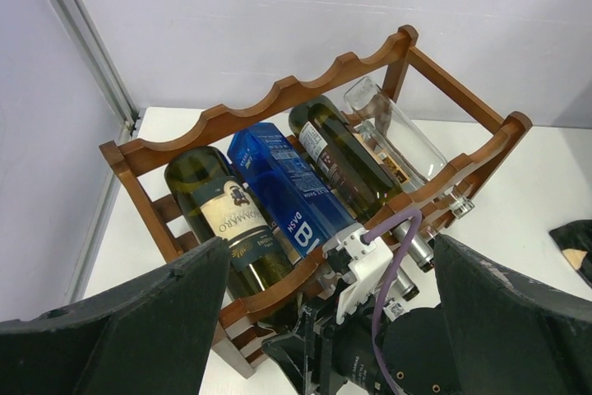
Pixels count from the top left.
The wine rack at (x=136, y=156) is located 291 millimeters from the end effector's fingertips.
The forward offset of the wine bottle at (x=221, y=214) from the gripper's fingertips along the tool axis is 149 millimeters.
The forward offset of the blue bottle at (x=304, y=207) from the gripper's fingertips along the tool axis is 169 millimeters.
The side offset from the fingertips to the wine bottle at (x=221, y=214) works out to 120 millimeters to the left.
